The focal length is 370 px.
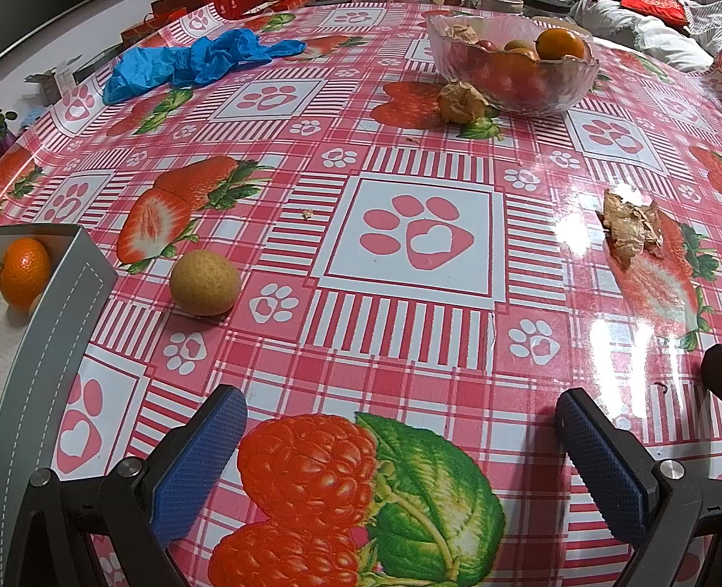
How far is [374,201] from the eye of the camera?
16.8cm

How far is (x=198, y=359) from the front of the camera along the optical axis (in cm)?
12.9

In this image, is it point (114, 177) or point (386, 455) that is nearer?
point (386, 455)

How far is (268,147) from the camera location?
0.664ft

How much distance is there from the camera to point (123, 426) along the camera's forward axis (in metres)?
0.115

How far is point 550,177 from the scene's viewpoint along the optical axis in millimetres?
172

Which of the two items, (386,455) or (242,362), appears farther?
(242,362)

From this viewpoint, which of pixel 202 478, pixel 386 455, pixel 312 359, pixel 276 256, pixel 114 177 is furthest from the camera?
pixel 114 177

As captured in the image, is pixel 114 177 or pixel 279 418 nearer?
pixel 279 418

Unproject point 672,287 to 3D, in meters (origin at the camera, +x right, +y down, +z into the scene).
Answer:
(0.143, -0.002, 0.127)

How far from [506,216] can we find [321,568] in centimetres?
15.8

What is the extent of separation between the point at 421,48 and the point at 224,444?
351 mm

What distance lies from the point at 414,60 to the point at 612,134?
0.578ft

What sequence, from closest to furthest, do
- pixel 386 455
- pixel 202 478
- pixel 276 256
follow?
pixel 202 478
pixel 386 455
pixel 276 256

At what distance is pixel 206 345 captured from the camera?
132 millimetres

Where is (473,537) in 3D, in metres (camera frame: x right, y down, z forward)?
(0.031, 0.072, 0.088)

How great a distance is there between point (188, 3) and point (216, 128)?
1.813 metres

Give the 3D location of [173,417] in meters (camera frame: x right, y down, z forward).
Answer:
(-0.068, 0.045, 0.116)

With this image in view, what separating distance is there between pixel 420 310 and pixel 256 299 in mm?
64

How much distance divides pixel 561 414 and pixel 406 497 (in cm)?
5.4

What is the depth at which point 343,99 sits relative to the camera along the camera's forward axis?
0.762ft

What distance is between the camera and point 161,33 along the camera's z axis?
0.349m

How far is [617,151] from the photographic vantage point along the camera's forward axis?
0.186m
